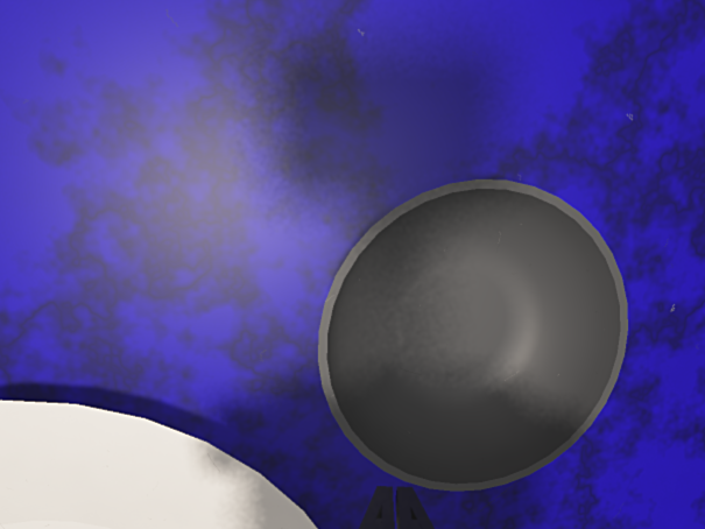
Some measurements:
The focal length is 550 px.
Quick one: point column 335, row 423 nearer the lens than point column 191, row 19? No
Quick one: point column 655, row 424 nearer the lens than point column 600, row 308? No
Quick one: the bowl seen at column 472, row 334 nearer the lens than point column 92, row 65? No
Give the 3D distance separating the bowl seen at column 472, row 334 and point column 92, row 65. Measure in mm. 169
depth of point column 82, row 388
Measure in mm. 204
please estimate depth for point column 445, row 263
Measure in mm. 213
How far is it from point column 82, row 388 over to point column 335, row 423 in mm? 97
